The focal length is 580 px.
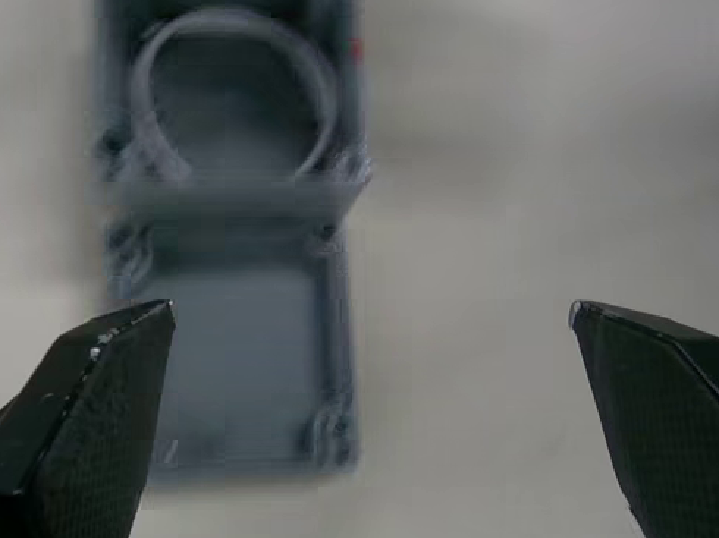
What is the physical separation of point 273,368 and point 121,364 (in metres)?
0.105

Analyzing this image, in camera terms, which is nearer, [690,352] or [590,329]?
[690,352]

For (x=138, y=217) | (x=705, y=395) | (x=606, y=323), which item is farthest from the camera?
(x=138, y=217)

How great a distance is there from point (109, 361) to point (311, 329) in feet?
0.370

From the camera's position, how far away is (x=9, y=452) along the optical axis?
0.183ft

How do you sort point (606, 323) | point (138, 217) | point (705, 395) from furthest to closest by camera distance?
point (138, 217)
point (606, 323)
point (705, 395)

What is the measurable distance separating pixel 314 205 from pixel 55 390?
0.110 m

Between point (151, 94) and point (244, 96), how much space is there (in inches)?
1.17

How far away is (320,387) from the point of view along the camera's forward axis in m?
0.179

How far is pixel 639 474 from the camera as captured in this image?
0.084 metres

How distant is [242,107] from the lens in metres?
0.189

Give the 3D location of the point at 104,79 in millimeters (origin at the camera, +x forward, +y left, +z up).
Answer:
(158, 72, 54)

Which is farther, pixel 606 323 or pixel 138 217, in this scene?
pixel 138 217

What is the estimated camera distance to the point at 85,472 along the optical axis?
0.063 meters

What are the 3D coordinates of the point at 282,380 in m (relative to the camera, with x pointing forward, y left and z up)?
(0.178, 0.024, -0.034)

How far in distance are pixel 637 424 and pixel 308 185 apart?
10.0 centimetres

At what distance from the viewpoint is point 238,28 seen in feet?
0.597

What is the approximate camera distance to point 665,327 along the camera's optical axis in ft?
0.276

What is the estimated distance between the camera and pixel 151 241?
0.175 metres

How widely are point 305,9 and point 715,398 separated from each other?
0.522 ft

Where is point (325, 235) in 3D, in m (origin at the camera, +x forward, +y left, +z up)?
(0.184, 0.011, 0.011)

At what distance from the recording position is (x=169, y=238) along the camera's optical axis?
0.583ft

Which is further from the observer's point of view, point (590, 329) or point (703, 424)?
point (590, 329)
